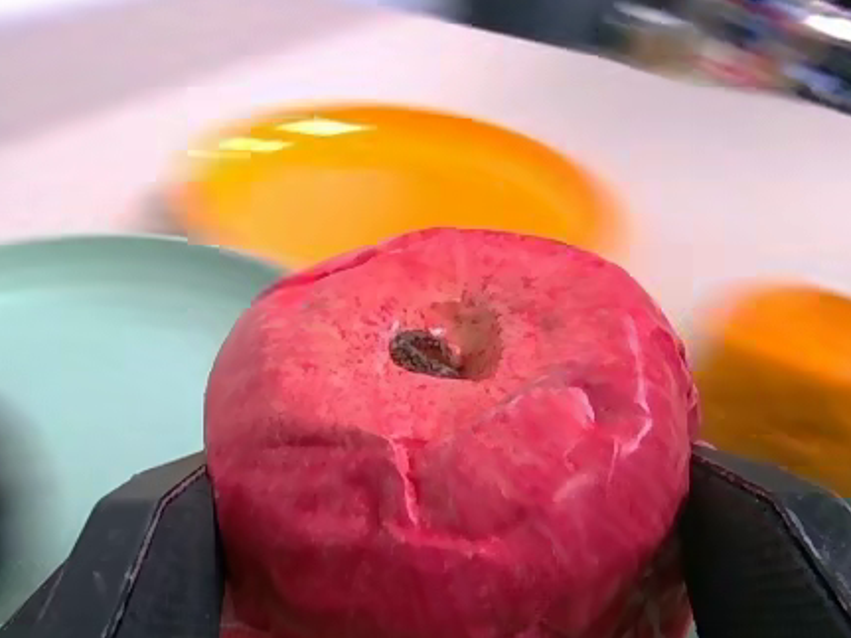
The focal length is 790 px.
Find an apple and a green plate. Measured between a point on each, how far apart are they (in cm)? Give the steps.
Apple: pixel (453, 411), depth ≈ 8.6 cm
Green plate: pixel (111, 299), depth ≈ 28.7 cm
Difference in the image plane ≈ 11.3 cm
Depth difference = 28.7 - 8.6 = 20.1 cm
Straight-line distance = √(difference in the image plane² + depth difference²) = √(11.3² + 20.1²) = 23.1 cm
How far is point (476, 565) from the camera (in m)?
0.077
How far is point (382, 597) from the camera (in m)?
0.080
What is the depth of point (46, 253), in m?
0.287
